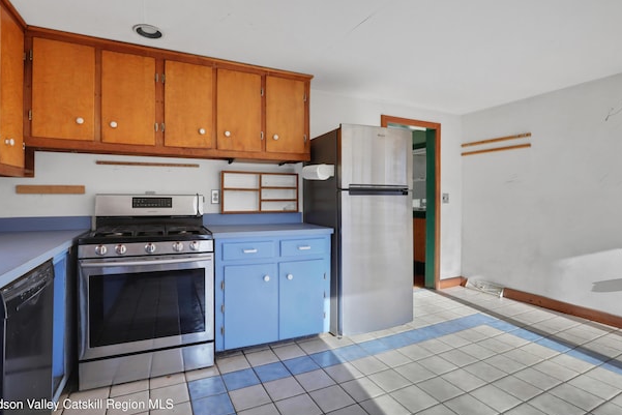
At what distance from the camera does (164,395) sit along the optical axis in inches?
79.2

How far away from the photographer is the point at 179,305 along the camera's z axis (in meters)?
2.28

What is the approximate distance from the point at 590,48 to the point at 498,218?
2084 mm

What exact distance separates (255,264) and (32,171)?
1.79 metres

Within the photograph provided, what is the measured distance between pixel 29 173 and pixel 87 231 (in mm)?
581

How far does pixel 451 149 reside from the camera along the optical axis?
4.45m

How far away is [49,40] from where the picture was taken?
2.23m

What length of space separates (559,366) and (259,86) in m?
3.17

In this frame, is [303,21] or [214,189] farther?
[214,189]

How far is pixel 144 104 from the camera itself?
2.48m

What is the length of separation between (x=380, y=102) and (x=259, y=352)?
296cm

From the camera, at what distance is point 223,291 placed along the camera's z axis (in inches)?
96.3

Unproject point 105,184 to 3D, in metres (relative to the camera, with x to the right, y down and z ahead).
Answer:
(-1.66, -0.19, 2.67)

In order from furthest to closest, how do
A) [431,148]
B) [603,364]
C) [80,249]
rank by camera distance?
1. [431,148]
2. [603,364]
3. [80,249]

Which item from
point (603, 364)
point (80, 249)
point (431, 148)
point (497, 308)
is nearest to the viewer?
point (80, 249)

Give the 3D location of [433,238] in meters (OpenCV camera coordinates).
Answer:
(1.59, 0.40, 4.32)

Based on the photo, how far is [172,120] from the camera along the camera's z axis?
256 cm

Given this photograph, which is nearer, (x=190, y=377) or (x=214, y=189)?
(x=190, y=377)

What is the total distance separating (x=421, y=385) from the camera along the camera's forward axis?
84.4 inches

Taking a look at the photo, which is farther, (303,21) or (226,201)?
(226,201)

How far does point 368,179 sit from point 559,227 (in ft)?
7.49

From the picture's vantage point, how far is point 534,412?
1.88 metres

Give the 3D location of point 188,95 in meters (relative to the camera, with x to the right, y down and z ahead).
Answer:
(-0.97, -0.89, 2.61)
